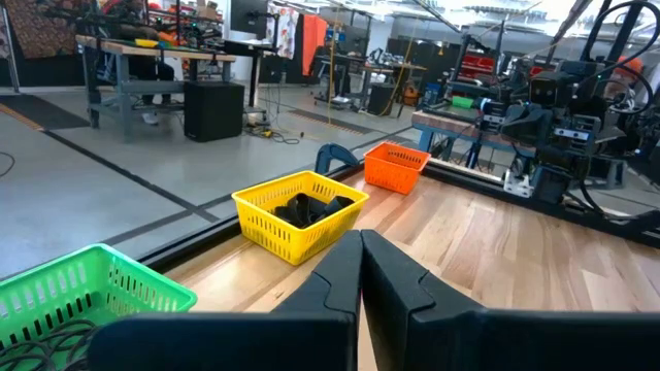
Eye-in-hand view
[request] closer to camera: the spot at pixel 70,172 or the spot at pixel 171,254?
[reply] spot at pixel 171,254
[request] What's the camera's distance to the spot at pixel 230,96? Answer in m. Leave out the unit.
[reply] 3.50
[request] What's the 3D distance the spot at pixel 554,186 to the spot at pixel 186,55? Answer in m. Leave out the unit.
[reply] 3.33
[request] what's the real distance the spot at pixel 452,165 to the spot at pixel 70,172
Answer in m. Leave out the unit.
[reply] 2.65
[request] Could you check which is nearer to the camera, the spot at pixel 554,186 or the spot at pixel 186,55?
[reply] spot at pixel 554,186
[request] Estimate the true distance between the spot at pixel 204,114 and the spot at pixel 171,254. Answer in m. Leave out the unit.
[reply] 3.28
